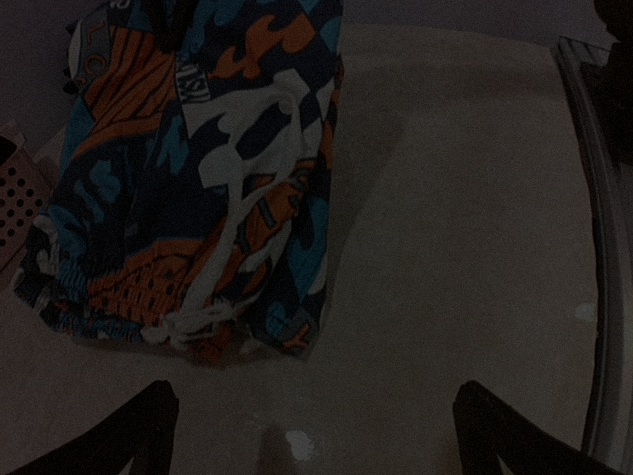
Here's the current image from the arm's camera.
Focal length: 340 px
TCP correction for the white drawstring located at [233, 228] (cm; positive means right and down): [-3.4, -3.1]
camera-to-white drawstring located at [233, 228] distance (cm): 13.6
